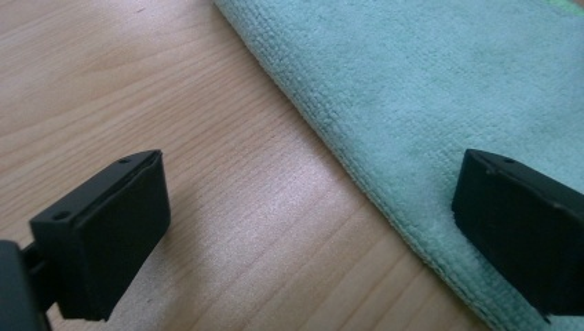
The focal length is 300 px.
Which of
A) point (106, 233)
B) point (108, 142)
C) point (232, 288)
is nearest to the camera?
point (106, 233)

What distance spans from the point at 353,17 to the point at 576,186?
9.4cm

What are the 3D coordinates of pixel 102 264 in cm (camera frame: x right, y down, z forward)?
(-3.8, 2.0, 6.0)

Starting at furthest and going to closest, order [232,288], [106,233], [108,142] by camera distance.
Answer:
[108,142]
[232,288]
[106,233]

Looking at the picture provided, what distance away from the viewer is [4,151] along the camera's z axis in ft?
0.362

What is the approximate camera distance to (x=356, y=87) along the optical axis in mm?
102

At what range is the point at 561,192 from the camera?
63 mm

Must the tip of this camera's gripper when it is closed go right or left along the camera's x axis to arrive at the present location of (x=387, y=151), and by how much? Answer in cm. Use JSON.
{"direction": "right", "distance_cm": 2.5}

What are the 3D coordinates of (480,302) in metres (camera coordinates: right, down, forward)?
(0.049, 0.036, 0.077)

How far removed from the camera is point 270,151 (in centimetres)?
10.9

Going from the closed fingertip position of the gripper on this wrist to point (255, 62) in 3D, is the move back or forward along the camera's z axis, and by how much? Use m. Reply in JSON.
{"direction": "forward", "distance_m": 0.019}

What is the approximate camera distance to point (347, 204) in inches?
3.95

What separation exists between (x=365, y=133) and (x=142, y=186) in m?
0.066

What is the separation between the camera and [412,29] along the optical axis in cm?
11.8

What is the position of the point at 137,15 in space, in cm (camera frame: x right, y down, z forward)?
(-7.3, -7.0, 13.9)

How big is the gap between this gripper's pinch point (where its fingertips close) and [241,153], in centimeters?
2.3

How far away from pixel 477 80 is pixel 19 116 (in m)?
0.174

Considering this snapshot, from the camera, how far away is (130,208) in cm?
6.9

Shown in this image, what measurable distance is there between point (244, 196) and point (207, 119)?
0.035m

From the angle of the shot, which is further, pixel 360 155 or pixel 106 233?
pixel 360 155

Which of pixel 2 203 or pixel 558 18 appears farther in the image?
pixel 558 18

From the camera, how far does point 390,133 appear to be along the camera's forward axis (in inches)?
3.80

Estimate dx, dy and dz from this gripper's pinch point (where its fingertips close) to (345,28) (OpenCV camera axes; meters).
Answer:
(0.015, -0.047, 0.005)

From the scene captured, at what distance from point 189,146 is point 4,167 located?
0.219ft

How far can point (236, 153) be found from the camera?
0.357 feet

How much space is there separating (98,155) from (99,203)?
2.32 inches

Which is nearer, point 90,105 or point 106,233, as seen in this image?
point 106,233
